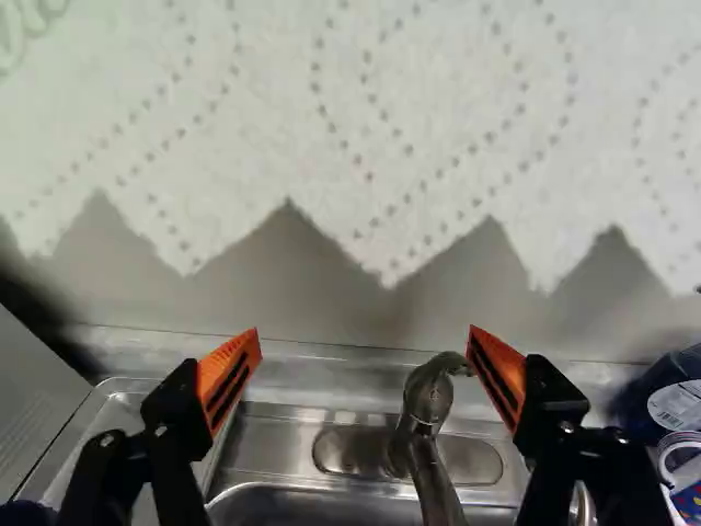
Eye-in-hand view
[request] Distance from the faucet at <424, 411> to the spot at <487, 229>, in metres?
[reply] Approximately 0.191 metres.
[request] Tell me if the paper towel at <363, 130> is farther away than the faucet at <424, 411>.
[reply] no
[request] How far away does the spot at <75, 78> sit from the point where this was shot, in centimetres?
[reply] It's 19.7 centimetres away.
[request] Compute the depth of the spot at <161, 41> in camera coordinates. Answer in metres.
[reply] About 0.182 metres.
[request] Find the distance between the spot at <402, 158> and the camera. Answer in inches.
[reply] Roughly 8.9 inches from the viewpoint.
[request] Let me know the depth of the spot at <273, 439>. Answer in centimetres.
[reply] Roughly 38.3 centimetres.
